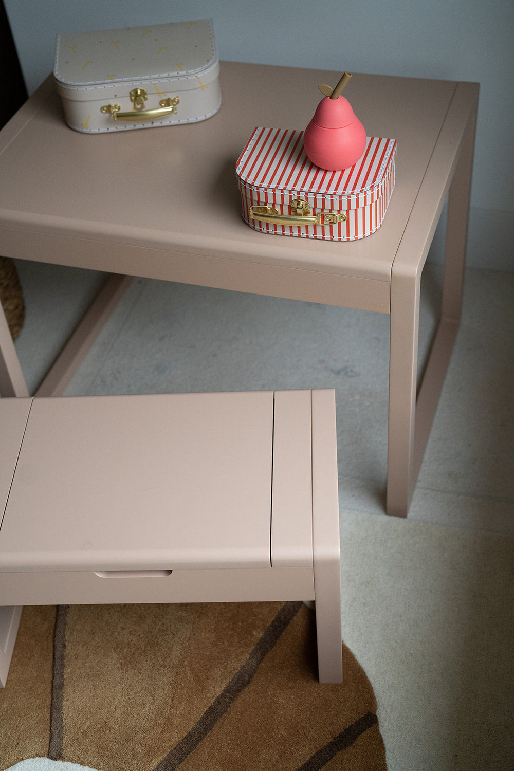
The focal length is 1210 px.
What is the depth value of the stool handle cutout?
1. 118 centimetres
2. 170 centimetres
2

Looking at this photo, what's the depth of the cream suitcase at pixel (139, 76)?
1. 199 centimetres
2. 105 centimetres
1

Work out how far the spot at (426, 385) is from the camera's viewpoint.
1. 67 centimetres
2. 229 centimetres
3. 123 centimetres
2

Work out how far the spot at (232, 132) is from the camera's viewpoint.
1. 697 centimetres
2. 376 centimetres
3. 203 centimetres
3

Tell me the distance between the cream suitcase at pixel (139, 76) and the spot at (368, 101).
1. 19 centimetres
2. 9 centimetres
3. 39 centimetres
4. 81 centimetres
3

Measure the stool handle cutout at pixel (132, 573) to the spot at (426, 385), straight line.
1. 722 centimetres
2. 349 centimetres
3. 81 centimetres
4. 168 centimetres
3

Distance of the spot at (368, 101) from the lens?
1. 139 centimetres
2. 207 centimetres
2

